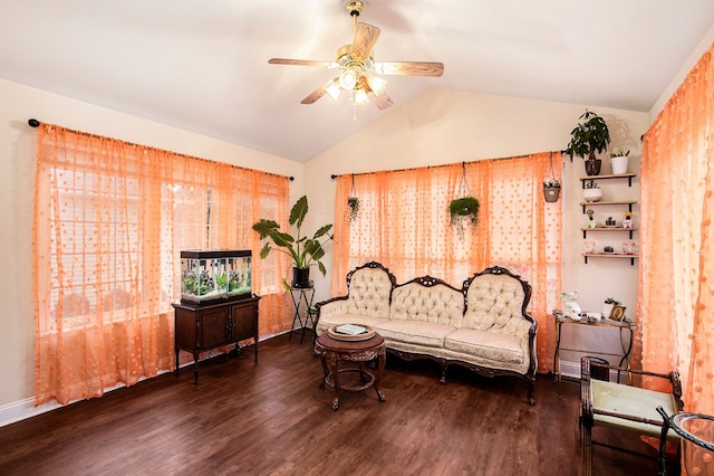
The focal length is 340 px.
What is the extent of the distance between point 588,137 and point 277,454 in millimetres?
3965

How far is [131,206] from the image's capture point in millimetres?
3557

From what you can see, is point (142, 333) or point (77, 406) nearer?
point (77, 406)

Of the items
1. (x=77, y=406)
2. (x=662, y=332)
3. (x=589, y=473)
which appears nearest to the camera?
(x=589, y=473)

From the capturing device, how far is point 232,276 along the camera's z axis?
4129mm

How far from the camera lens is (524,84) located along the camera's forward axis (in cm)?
362

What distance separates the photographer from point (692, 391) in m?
1.82

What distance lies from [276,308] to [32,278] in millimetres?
2886

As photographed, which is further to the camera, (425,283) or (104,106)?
(425,283)

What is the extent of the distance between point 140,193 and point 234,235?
4.07 feet

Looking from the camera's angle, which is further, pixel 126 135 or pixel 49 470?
pixel 126 135

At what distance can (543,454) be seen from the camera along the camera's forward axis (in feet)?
7.93

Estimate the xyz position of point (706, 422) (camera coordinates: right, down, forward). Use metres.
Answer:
(1.66, 0.87, 1.62)

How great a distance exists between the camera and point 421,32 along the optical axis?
3.06 meters

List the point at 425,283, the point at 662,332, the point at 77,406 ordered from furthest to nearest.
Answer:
1. the point at 425,283
2. the point at 77,406
3. the point at 662,332

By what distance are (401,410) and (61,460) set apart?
8.22 ft

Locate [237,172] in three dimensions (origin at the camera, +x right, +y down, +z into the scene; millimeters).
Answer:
(-1621, -882, 4637)

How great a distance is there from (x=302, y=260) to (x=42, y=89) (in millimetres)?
3374

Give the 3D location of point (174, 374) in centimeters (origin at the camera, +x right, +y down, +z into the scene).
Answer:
(-204, 153, 384)

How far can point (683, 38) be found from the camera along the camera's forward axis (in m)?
2.17

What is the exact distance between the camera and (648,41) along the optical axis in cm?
228

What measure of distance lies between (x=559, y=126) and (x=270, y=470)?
4.30 metres

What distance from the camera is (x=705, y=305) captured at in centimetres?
169
